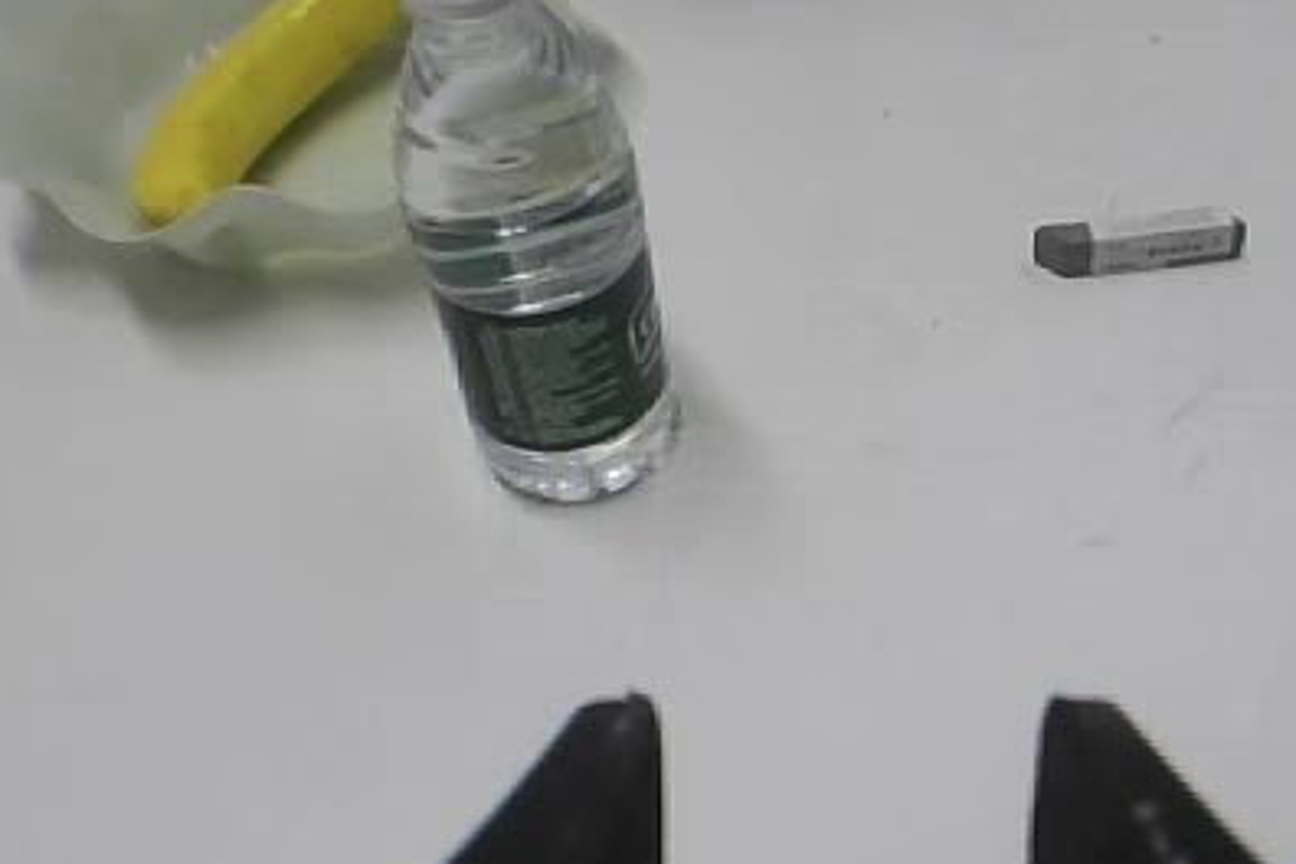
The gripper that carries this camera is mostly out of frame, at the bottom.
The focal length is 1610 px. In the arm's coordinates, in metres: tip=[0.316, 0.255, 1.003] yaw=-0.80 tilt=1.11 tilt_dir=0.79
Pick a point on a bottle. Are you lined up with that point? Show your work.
Bottle: at (535, 230)
Spot straight below the gripper: below the picture
Gap right in the picture ≈ -0.073 m
Gap up in the picture ≈ 0.227 m
Picture right, in the arm's axes = (cos(yaw), sin(yaw)) = (cos(-0.80), sin(-0.80)) = (0.697, -0.717)
Picture up, in the arm's axes = (-sin(yaw), cos(yaw)) = (0.717, 0.697)
Move = gap right · picture right + gap up · picture up = -0.073 · (0.697, -0.717) + 0.227 · (0.717, 0.697) = (0.112, 0.211) m
Goal = tip + move = (0.316, 0.255) + (0.112, 0.211) = (0.428, 0.466) m
Length of the move = √(0.112² + 0.211²) = 0.239 m
Lined up (within 0.02 m)? 0.239 ≥ 0.02, so no
